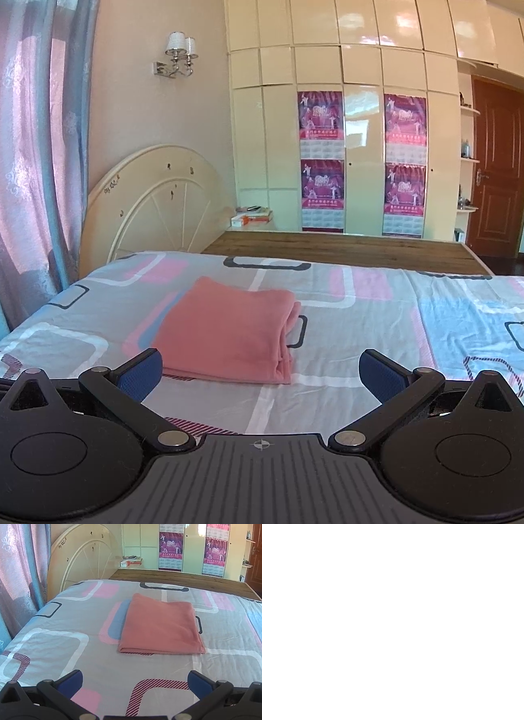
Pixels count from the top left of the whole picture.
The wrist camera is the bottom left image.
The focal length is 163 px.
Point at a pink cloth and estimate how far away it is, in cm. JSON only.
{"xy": [160, 627], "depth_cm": 50.4}
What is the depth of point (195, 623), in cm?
51.4
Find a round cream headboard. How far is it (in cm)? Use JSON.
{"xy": [83, 553], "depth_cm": 125.0}
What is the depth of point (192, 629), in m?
0.494
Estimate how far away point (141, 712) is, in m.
0.322
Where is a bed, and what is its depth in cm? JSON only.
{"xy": [57, 651], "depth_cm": 45.9}
